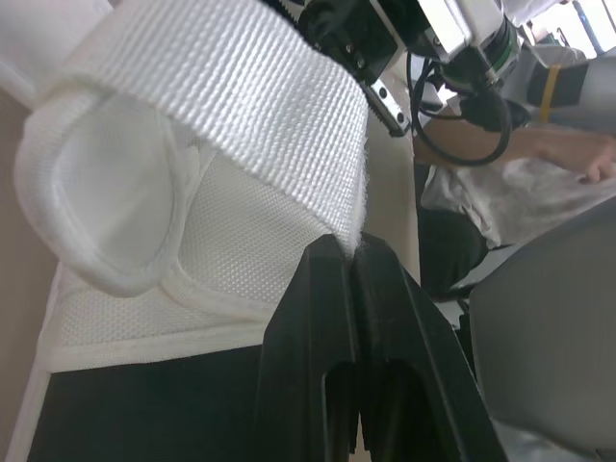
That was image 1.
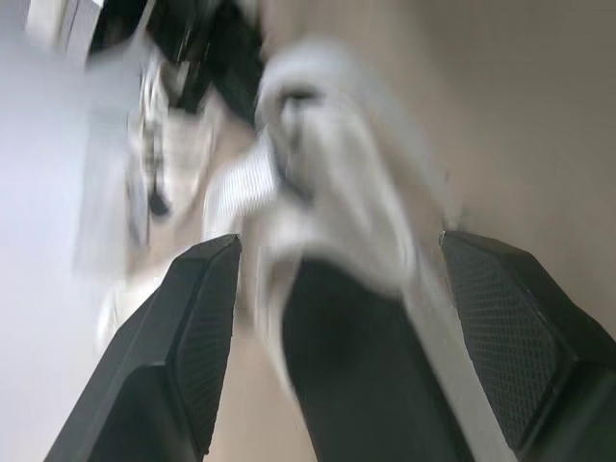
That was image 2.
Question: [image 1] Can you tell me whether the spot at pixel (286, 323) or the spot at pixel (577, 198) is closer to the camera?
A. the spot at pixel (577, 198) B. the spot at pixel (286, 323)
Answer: B.

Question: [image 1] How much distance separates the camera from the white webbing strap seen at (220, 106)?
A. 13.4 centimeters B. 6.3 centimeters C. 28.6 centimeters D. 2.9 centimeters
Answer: B.

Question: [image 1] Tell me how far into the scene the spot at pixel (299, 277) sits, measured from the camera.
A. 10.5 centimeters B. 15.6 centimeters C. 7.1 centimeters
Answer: C.

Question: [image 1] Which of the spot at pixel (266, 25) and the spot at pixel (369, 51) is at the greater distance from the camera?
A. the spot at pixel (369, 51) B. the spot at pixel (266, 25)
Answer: A.

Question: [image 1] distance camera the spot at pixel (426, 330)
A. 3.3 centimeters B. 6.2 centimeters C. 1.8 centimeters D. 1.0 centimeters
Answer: B.

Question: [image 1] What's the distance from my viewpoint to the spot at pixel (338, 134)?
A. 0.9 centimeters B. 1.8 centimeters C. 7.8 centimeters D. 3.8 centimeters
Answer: C.

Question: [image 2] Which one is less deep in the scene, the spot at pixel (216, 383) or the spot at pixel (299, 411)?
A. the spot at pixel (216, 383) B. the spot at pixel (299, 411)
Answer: A.

